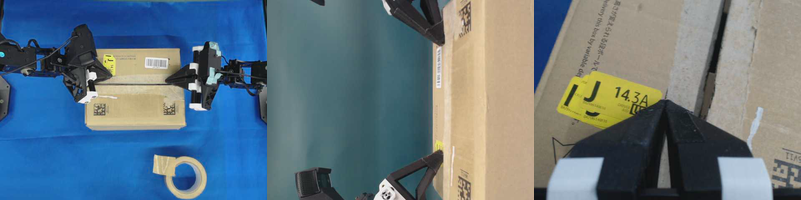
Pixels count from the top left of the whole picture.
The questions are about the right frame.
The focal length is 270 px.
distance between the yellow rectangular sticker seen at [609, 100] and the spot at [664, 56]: 4.2 centimeters
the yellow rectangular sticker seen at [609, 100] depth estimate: 15.1 centimeters
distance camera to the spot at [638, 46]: 16.0 centimeters
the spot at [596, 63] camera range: 15.6 centimeters
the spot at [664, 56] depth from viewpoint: 16.0 centimeters
